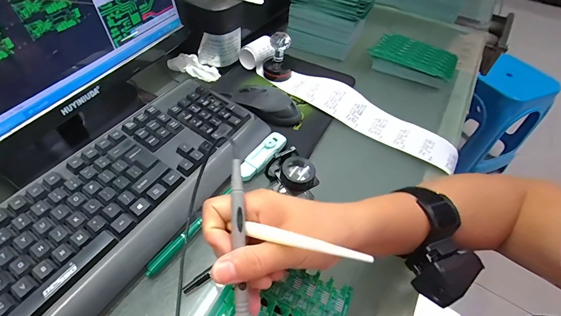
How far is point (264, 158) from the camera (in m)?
0.40
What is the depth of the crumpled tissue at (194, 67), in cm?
53.3
